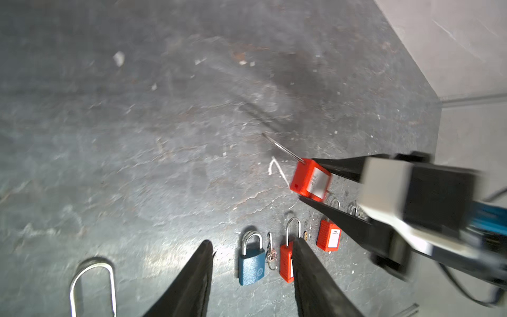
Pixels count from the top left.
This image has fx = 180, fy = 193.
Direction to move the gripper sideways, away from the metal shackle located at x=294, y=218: left.
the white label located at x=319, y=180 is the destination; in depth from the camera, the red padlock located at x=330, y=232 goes closer
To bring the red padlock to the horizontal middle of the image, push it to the left.
